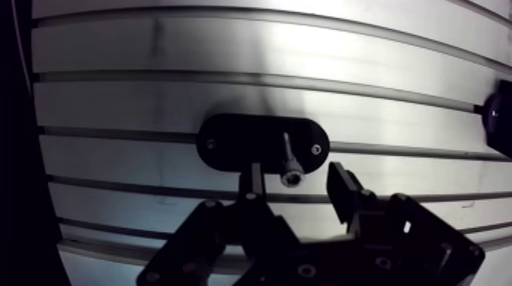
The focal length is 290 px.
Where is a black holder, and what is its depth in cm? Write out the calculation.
Pixel: (263, 142)
Edge pixels: (196, 145), (328, 154)
Apparent span = sqrt((328 - 196)^2 + (154 - 145)^2) = 132 px
Real span: about 10.3 cm
Distance from the camera = focal length * real span / apparent span = 290 * 10.3 / 132 = 22.6 cm
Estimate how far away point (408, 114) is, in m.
0.227
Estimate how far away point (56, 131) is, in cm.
23.1
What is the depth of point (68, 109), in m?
0.220
